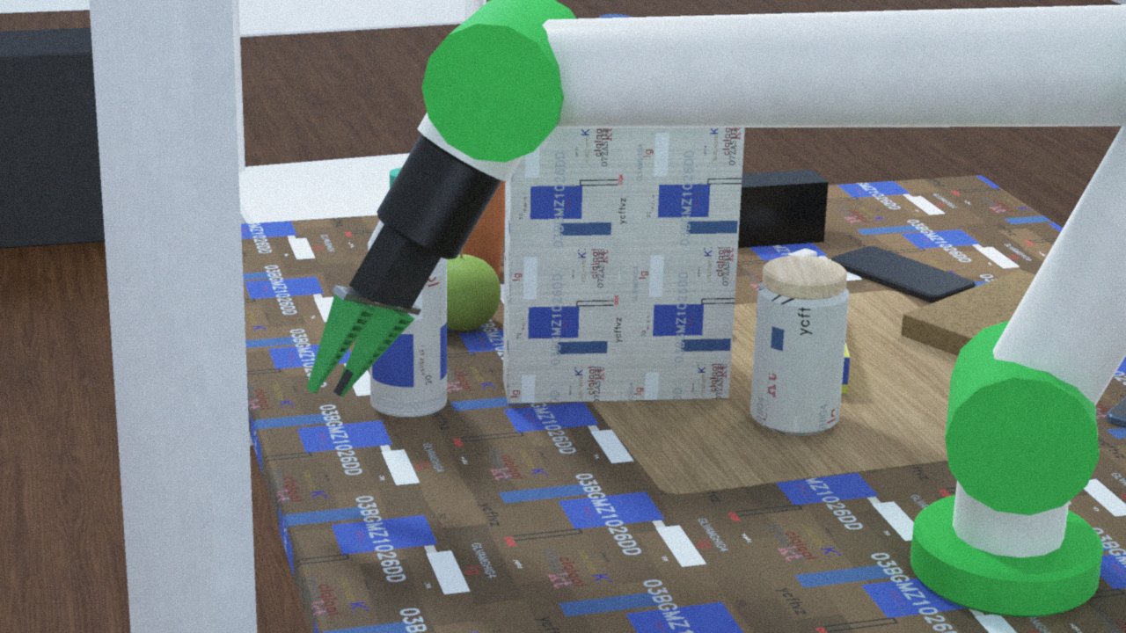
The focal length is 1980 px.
Operator: Quick check: how far is the block seen at 782,208 from the jar seen at 800,345 (metres)? Tell me briefly.
Robot: As the crow flies, the block seen at 782,208 to the jar seen at 800,345 is 0.5m.
Operator: Quick check: how far is the box seen at 622,265 from the phone seen at 902,273 (metres)? Tell me briefly.
Robot: As the crow flies, the box seen at 622,265 to the phone seen at 902,273 is 0.5m.
Operator: Quick check: how far is the spot at 207,618 from the spot at 567,360 (metres)? Tell me briefly.
Robot: As the crow flies, the spot at 207,618 to the spot at 567,360 is 0.7m.
Operator: Quick check: how far is the spot at 189,367 from the spot at 262,425 (metres)? Tell me briefly.
Robot: As the crow flies, the spot at 189,367 to the spot at 262,425 is 0.6m.
Operator: Quick check: how far is the spot at 949,241 from the spot at 1028,477 (metres)? Tell me briefly.
Robot: As the crow flies, the spot at 949,241 to the spot at 1028,477 is 0.8m.
